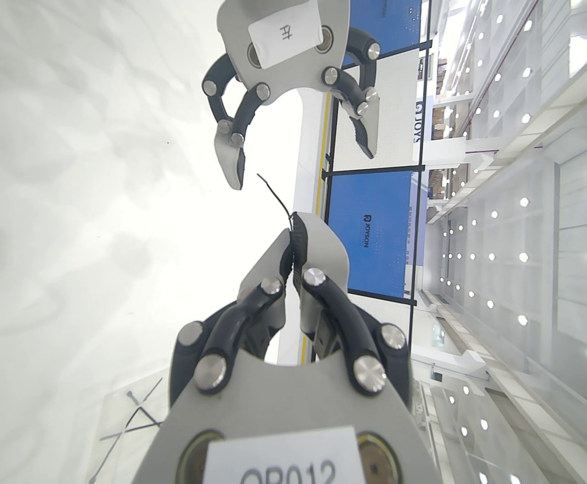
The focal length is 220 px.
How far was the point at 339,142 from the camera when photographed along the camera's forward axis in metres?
2.65

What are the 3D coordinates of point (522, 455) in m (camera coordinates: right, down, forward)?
(3.537, 3.496, 3.164)

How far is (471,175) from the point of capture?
5.59 m

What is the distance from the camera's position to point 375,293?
88.39 inches

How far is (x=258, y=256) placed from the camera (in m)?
0.48

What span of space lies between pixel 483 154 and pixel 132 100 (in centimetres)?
711.6

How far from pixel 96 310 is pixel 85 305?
0.044ft

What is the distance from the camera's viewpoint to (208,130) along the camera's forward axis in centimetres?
33.3

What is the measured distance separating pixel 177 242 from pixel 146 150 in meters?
0.13

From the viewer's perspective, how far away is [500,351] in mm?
4683

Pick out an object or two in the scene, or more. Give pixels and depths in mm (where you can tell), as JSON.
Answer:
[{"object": "thin black zip tie", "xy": [276, 197]}, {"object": "bag", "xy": [133, 412], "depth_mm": 259}]

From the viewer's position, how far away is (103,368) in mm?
229

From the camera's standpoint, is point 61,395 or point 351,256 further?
point 351,256

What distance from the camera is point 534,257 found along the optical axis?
13.983 feet

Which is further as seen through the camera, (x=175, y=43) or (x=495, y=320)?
(x=495, y=320)

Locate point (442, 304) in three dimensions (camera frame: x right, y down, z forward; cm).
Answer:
(461.9, 225.7, 651.8)

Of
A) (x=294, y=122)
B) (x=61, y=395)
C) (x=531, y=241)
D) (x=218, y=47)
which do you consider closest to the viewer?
(x=61, y=395)

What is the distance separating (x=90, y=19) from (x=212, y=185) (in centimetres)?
21.0
